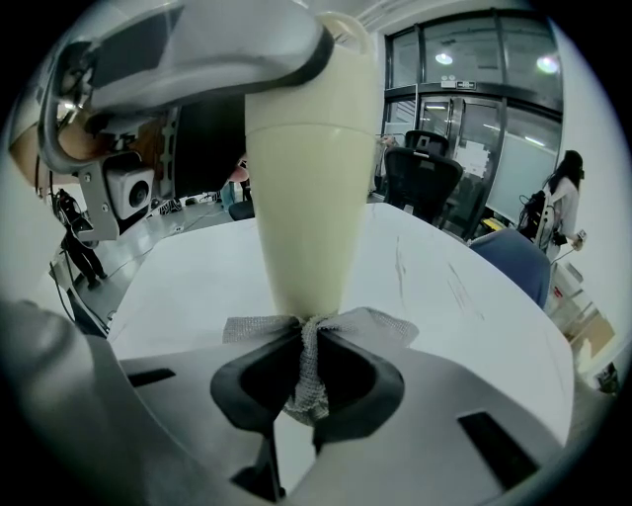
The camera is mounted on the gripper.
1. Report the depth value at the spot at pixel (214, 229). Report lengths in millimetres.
296 millimetres
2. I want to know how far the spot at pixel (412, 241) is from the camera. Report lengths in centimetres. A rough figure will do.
29 centimetres
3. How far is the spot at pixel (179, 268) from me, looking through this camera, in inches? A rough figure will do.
8 inches
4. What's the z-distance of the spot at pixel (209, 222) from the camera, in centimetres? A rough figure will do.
215 centimetres
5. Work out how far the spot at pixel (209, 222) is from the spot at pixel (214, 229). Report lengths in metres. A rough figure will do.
2.42 metres
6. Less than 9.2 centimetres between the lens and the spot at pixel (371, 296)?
no
